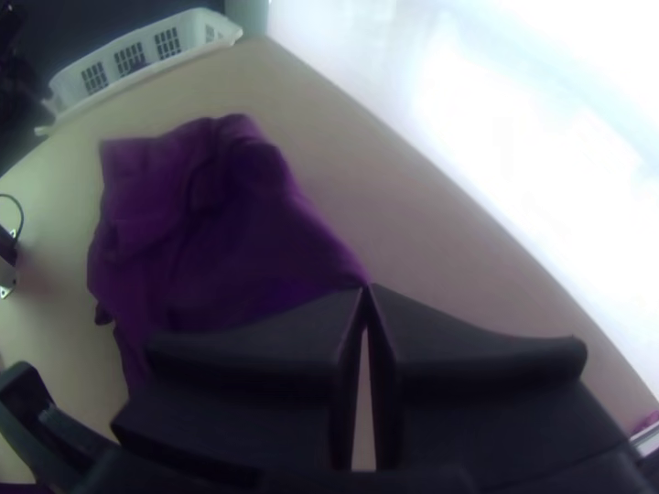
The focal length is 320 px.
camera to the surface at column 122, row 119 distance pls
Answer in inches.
Somewhere near 17.9 inches.

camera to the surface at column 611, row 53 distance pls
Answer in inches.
Somewhere near 10.6 inches.

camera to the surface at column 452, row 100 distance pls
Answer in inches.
Somewhere near 23.0 inches.

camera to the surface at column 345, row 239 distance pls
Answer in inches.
Somewhere near 14.6 inches.

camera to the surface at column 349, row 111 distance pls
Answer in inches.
Somewhere near 19.0 inches.

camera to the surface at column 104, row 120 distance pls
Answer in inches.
Somewhere near 17.8 inches.

